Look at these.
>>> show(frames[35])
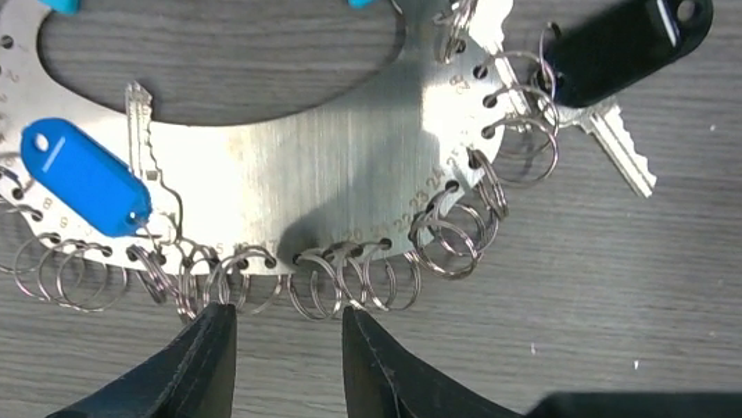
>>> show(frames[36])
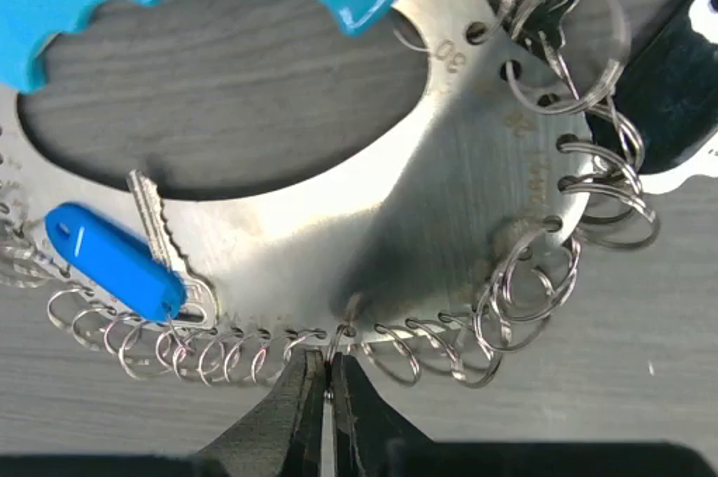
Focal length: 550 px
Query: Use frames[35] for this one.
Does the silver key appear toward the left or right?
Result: right
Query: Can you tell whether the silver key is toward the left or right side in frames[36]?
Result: left
